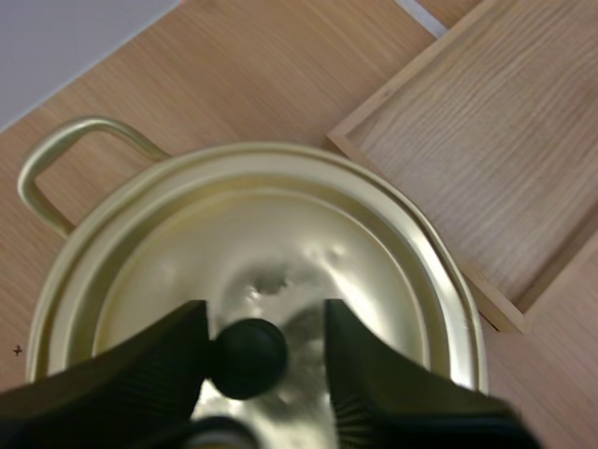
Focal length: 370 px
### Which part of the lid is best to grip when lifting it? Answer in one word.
Knob

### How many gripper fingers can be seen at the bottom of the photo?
Two gripper fingers can be seen.

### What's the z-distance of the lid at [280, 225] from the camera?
15.7 centimeters

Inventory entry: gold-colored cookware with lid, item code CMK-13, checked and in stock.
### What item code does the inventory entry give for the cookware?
The item code given is CMK-13.

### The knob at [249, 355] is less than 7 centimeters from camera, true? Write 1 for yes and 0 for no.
0

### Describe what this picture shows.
A dark gripper reaches around the black knob on the lid of a gold-colored metal pot, which sits on a light wood surface next to a wooden tray.

